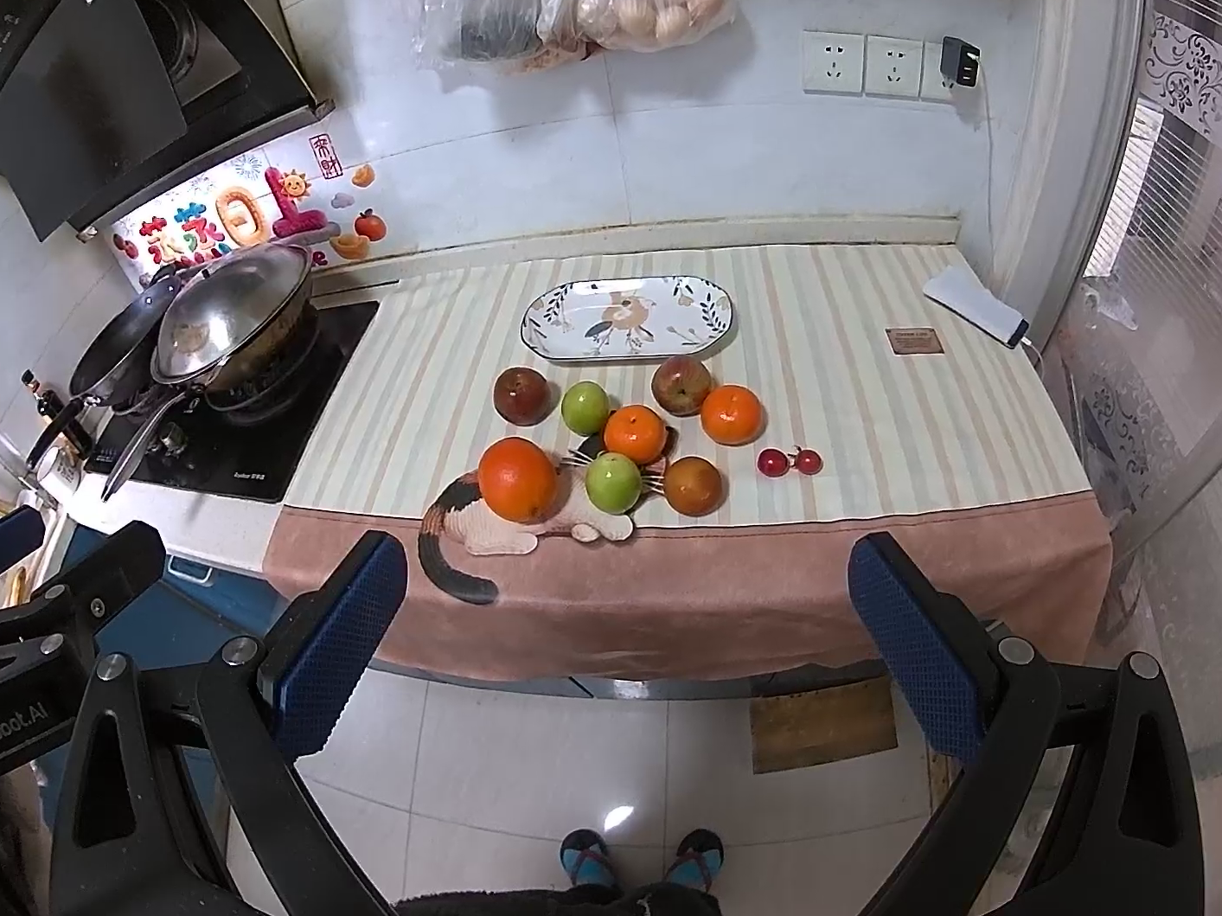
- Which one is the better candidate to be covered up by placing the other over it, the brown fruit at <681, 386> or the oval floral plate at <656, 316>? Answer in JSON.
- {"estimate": "the brown fruit"}
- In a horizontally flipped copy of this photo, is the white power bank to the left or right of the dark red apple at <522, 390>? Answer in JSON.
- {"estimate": "left"}
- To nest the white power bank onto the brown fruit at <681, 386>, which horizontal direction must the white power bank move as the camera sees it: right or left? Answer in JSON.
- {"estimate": "left"}
